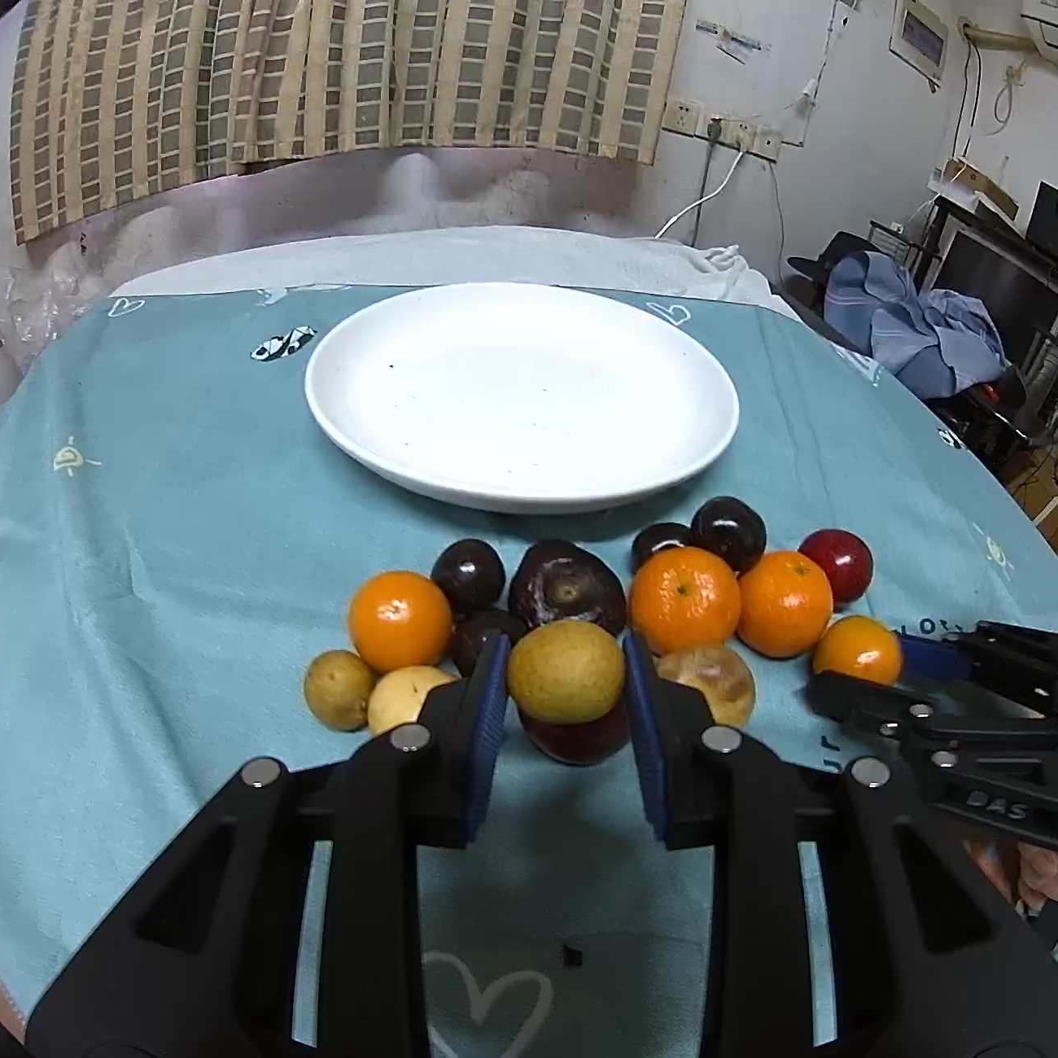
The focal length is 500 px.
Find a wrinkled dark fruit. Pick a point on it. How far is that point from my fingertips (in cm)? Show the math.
Where the fingertips would meet: at (560, 647), depth ≈ 13.1 cm
Wrinkled dark fruit: at (561, 582), depth ≈ 18.8 cm
Ahead = object depth − fingertip depth = 18.8 − 13.1 = 5.7 cm
Right of the fingertips ≈ 0.0 cm
Down from the fingertips ≈ -1.0 cm
Total distance = √(ahead² + right² + down²) = √(5.7² + 0.0² + (-1.0)²) = 5.8 cm
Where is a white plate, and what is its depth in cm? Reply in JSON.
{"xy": [515, 398], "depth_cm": 29.9}
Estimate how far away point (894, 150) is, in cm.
90.7
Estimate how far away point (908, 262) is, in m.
1.093
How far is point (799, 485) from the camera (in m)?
0.281
